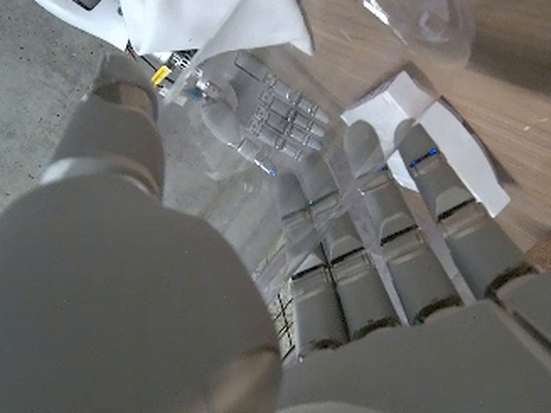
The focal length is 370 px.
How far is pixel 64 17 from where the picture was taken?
465 mm

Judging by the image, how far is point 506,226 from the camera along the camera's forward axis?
1.119ft

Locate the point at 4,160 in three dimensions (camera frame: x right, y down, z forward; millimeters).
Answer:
(-540, -80, 856)

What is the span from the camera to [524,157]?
21.1 centimetres

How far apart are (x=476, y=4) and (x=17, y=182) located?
96.0 cm

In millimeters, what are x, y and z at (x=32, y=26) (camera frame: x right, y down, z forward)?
(-433, -298, 779)

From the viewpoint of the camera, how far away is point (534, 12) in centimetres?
12.8

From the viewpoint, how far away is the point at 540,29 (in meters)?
0.132

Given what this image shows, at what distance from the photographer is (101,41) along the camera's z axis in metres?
0.828

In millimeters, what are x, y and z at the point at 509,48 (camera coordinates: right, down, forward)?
(101, -62, 153)

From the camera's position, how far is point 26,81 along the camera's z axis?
2.665ft

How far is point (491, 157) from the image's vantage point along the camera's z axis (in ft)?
0.821

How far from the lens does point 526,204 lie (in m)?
0.264
